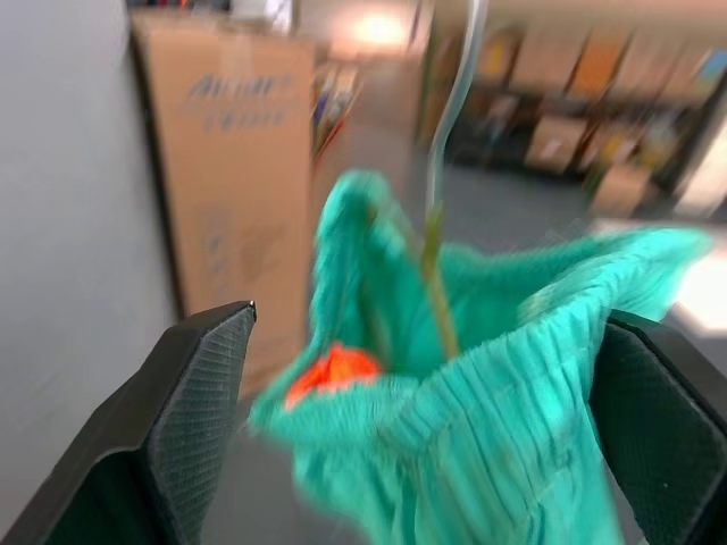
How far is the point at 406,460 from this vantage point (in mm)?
89

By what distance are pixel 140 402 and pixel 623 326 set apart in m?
0.08

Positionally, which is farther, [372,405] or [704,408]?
[372,405]

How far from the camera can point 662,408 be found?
2.81 inches

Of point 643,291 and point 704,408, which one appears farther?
point 643,291

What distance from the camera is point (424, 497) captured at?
87 millimetres

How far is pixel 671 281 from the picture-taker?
106mm

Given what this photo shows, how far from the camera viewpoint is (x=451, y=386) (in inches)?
3.24

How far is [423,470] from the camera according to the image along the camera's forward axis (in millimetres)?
86

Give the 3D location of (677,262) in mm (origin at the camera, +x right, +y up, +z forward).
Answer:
(79, 3, 109)

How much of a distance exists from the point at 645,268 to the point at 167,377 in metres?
0.10

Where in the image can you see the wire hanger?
(431, 248)

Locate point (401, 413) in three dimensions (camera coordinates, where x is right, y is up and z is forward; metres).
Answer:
(0.008, -0.028, 0.088)

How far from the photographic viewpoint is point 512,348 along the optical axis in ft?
0.26

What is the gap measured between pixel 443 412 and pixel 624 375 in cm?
3.3

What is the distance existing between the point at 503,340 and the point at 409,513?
4.3 cm

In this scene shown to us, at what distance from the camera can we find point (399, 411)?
0.293 ft
